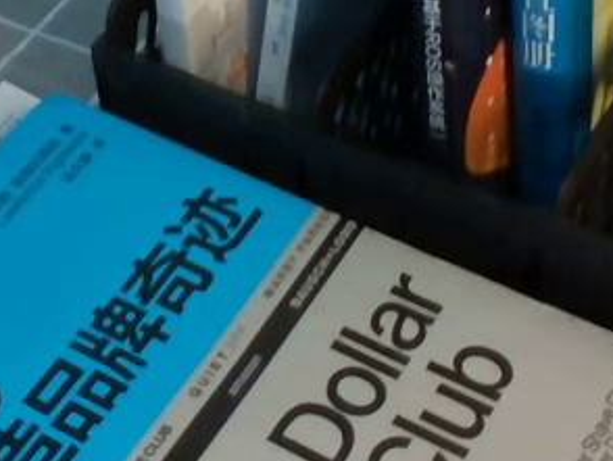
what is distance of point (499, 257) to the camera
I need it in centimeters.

39.7 centimeters

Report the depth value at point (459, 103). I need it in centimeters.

41.7 centimeters

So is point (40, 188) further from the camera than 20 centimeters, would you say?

yes

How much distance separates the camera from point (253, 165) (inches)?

16.9 inches

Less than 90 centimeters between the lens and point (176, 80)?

yes

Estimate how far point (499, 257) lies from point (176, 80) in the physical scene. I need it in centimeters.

12.0 centimeters

